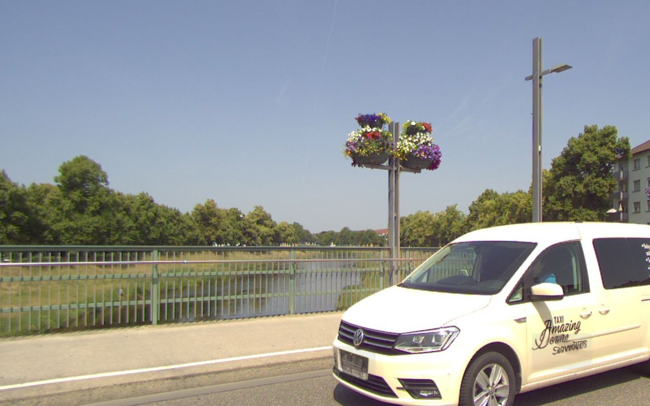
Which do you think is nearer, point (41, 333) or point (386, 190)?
point (386, 190)

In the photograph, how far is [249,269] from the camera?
29.8 feet

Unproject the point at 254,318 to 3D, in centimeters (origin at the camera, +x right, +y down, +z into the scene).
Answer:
(-125, 199, 861)

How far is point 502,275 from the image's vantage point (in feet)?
20.3

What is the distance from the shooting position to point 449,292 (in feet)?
15.2

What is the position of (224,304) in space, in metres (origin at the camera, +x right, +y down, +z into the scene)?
(-1.78, 1.76, 8.75)

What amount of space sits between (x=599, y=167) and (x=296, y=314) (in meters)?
63.3

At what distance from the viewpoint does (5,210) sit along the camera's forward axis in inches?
3336

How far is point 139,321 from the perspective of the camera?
329 inches

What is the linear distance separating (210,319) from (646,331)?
667cm

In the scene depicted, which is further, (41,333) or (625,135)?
(625,135)

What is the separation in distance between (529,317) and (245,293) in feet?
19.4

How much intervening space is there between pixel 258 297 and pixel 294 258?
1.01 meters

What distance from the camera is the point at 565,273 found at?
4.93 m

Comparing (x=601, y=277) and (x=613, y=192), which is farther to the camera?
(x=613, y=192)

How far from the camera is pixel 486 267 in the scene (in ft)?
16.8

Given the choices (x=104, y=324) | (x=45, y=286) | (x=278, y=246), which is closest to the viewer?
(x=45, y=286)

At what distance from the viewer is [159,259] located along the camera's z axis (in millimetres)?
8200

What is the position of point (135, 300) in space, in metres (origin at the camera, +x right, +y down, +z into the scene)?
(-3.09, 1.56, 8.17)

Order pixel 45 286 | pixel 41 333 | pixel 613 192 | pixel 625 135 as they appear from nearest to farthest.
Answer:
pixel 45 286, pixel 41 333, pixel 625 135, pixel 613 192

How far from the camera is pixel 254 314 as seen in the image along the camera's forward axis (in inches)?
356

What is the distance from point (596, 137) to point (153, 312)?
65.5 meters

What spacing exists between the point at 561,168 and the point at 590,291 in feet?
219
